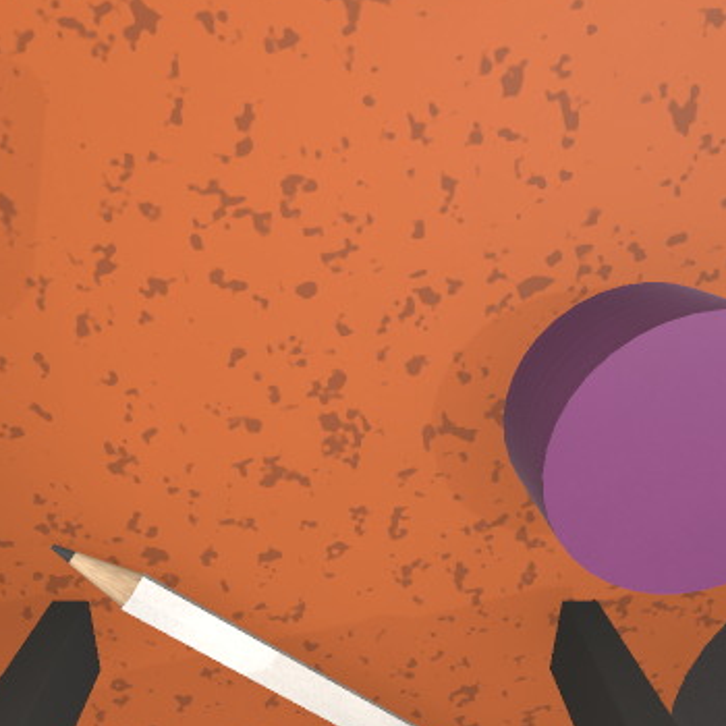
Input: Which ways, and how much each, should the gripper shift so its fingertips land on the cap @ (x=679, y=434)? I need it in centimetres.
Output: right: 5.0 / up: 5.0 / back: 1.4
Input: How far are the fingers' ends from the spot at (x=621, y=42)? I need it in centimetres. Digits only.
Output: 11.1
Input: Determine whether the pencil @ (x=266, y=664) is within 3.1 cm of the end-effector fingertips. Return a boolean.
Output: True
